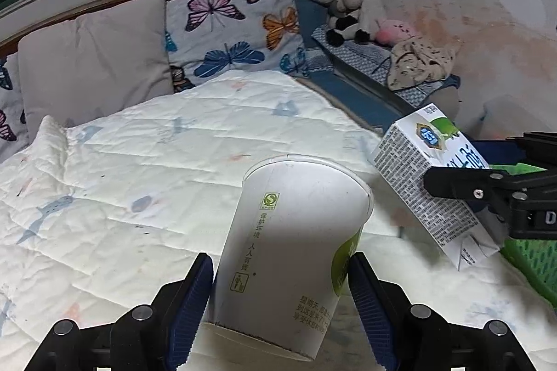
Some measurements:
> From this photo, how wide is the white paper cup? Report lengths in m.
0.054
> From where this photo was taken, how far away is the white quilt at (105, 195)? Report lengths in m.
0.258
